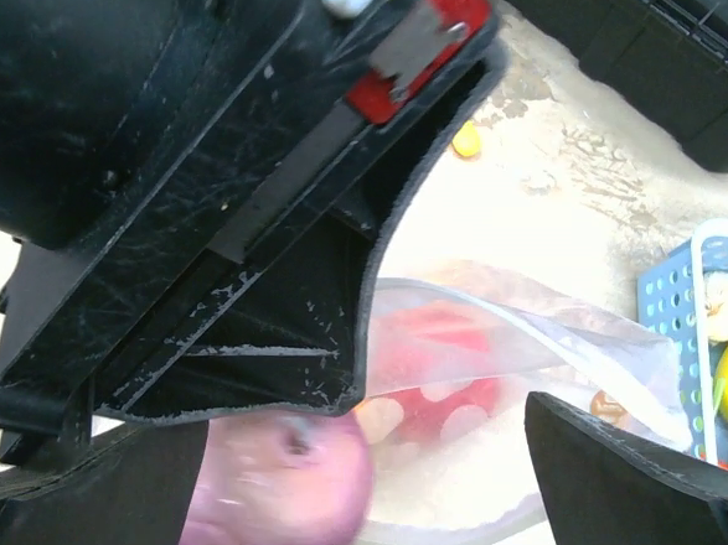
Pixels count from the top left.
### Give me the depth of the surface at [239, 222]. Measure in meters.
approx. 0.077 meters

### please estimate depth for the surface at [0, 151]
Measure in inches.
approx. 2.7 inches

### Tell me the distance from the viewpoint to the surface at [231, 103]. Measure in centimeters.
approx. 6.1 centimeters

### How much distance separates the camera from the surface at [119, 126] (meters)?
approx. 0.071 meters

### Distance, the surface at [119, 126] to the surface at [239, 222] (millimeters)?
approx. 20 millimeters

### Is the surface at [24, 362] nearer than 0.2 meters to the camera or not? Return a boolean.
true

